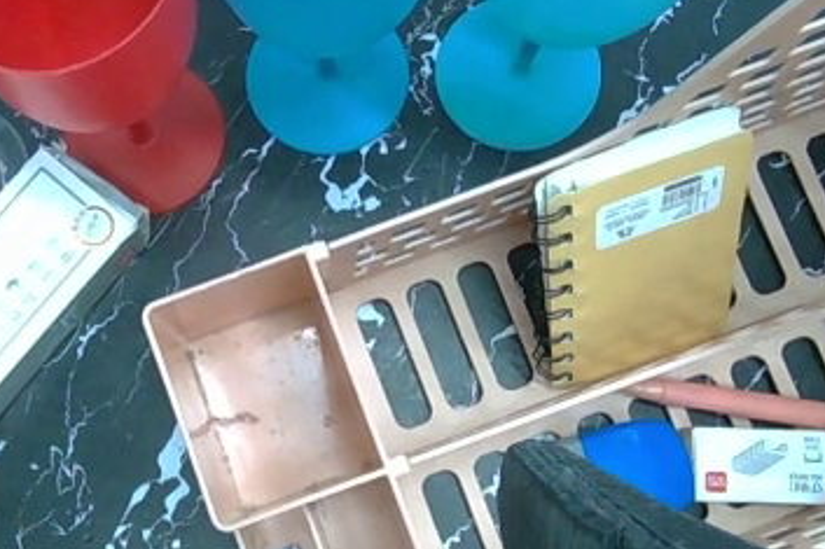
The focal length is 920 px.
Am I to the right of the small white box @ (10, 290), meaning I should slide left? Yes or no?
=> Yes.
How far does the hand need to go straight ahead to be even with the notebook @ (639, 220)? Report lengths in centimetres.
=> It's 16.8cm.
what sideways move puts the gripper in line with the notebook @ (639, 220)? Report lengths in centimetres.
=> Estimate: 14.2cm right.
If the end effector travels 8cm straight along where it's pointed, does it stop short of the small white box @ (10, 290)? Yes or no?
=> Yes.
